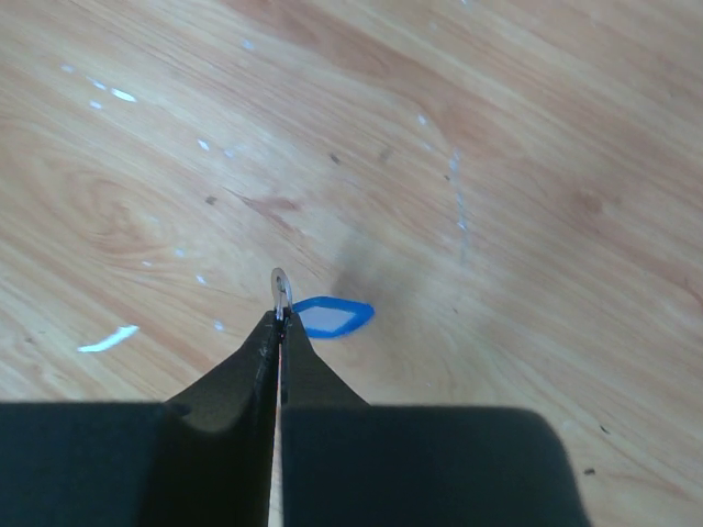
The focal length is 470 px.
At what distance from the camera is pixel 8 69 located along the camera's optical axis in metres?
0.179

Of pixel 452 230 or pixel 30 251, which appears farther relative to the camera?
pixel 30 251

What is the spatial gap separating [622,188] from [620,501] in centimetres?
12.1

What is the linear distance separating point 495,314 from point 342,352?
0.199 feet

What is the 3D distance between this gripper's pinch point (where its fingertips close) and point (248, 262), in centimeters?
4.9

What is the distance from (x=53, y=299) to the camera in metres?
0.202

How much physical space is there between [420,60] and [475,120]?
1.09 inches

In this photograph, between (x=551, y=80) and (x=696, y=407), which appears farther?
(x=696, y=407)

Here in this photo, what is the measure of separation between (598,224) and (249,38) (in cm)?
13.9

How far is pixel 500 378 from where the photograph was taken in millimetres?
188

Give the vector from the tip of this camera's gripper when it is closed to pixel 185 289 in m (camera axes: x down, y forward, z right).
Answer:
(-0.008, 0.046, -0.048)

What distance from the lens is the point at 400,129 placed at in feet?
0.559

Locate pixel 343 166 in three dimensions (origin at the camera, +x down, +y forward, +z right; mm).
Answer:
(-36, 175, -3)

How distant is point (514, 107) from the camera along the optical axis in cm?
16.5

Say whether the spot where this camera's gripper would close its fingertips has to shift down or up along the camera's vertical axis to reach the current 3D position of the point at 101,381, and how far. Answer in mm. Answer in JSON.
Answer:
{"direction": "down", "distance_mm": 36}

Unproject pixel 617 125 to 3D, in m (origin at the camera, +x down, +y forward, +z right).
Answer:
(-0.045, 0.164, 0.087)

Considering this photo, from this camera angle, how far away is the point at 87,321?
0.663 feet

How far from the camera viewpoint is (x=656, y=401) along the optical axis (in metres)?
0.184

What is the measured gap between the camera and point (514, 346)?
18.5 centimetres

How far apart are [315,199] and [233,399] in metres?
0.111

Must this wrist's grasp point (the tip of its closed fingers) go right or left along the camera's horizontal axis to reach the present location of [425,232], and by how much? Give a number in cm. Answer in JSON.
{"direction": "right", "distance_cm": 4.9}

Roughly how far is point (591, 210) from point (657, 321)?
0.046m

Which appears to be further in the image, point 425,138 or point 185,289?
point 185,289

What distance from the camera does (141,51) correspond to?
173mm

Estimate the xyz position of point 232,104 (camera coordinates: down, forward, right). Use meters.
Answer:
(-0.060, 0.174, -0.045)
